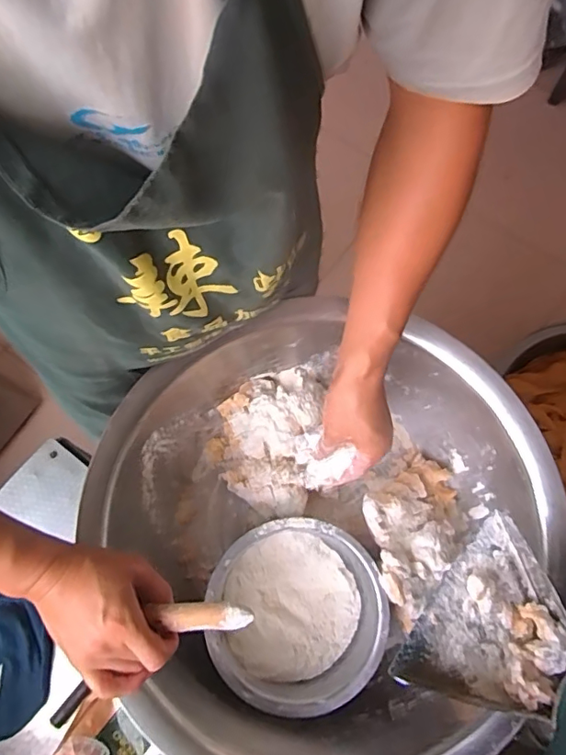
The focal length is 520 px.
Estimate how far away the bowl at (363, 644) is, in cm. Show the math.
Edges: (297, 517), (297, 718)
Real size ≈ 21.7 cm
Apparent size = 718 - 517 = 201 px
Depth = focal length × real size / apparent size = 520 × 21.7 / 201 = 56.1 cm
